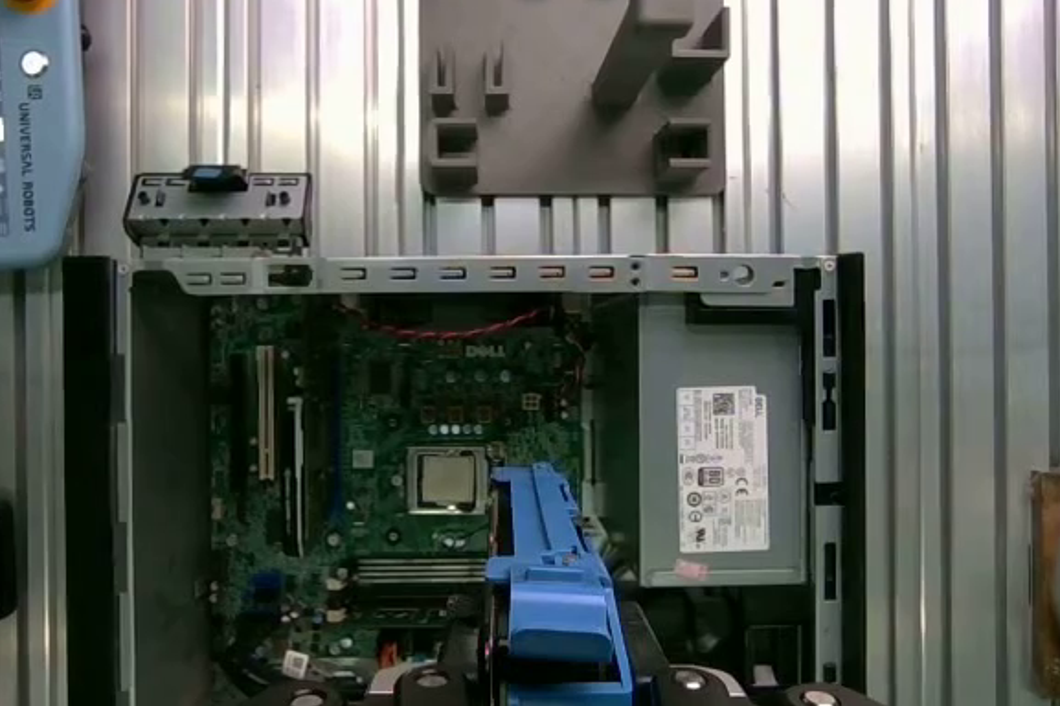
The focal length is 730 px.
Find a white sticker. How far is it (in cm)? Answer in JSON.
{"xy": [721, 421], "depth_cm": 34.0}
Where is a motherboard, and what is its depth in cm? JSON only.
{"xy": [362, 427], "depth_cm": 47.3}
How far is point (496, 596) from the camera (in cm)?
14.4
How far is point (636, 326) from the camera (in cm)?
34.3
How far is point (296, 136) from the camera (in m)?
0.49
